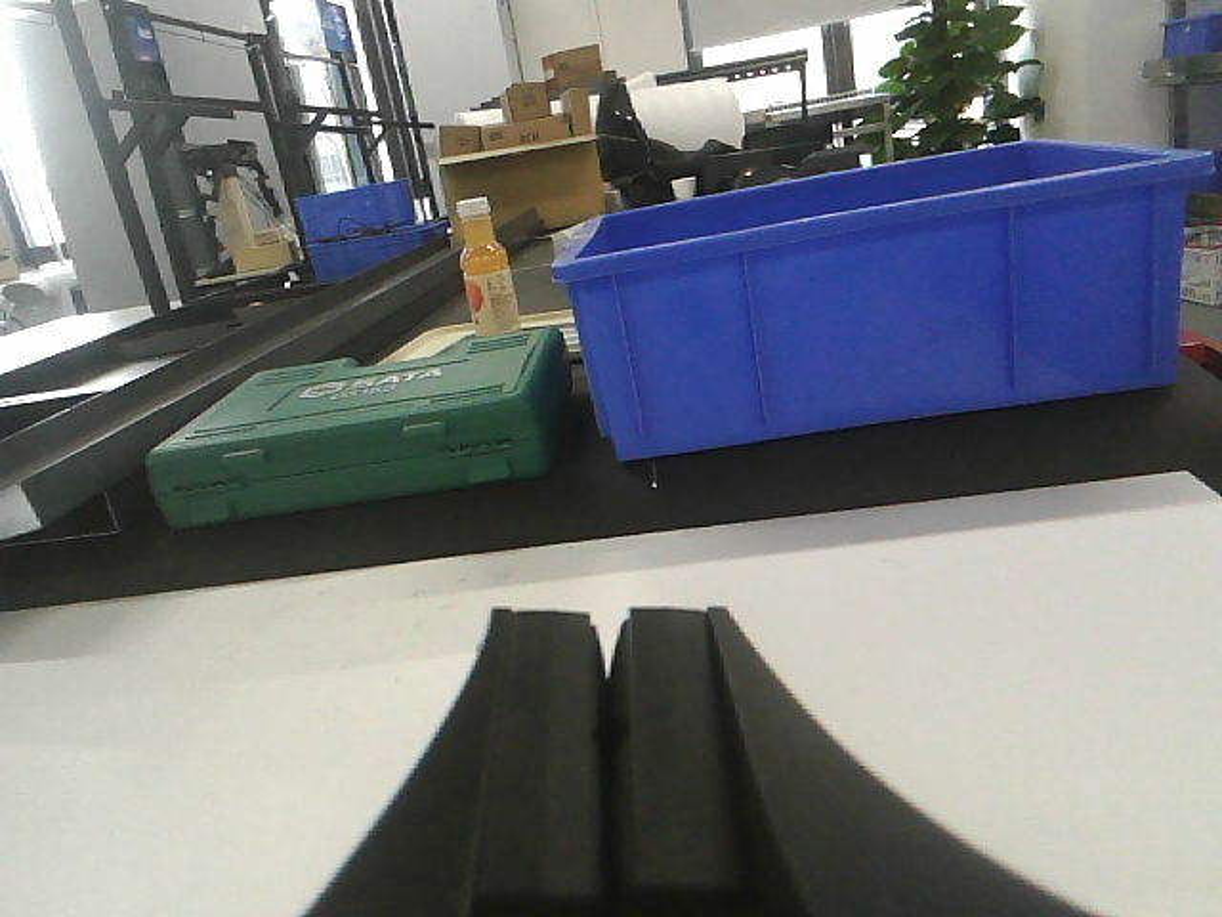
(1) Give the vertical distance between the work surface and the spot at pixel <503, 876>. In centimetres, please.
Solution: 25.7
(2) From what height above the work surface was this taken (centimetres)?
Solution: 31.2
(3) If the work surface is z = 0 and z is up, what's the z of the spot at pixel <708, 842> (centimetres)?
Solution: 25.1
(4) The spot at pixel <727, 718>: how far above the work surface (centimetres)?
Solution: 25.2
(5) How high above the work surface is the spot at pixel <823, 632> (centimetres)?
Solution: 0.0
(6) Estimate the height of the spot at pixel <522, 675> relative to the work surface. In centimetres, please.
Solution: 25.7
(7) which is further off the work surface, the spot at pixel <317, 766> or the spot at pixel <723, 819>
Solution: spot at pixel <723, 819>
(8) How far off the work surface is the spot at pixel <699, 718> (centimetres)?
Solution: 25.2
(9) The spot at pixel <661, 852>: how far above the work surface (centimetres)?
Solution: 25.2
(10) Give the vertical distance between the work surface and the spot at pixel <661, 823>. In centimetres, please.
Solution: 25.3
